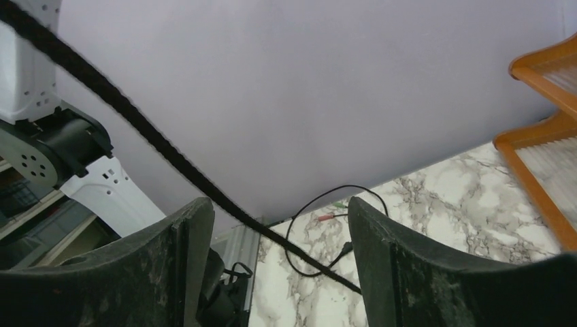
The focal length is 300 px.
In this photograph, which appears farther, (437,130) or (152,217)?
(437,130)

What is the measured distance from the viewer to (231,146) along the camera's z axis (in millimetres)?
687

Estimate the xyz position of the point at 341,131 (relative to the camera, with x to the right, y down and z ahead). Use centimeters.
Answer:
(11.8, -7.6, 67.1)

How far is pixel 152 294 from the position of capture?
3.47 inches

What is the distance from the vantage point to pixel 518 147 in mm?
561

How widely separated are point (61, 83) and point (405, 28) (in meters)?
0.729

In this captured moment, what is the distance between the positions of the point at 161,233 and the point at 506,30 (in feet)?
2.418

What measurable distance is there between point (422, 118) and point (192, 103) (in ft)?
1.673

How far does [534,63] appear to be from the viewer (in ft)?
1.596

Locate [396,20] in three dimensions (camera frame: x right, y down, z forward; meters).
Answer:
(0.209, -0.283, 0.575)

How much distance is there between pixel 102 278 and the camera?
0.214ft

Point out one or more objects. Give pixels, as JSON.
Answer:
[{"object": "thick black cord", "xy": [156, 139]}]

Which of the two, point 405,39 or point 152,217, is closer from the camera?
point 152,217

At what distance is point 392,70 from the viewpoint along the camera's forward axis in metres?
0.615

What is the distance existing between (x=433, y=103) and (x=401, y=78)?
95mm

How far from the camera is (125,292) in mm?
74

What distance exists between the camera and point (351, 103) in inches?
25.36

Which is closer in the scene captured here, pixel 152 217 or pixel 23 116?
pixel 23 116
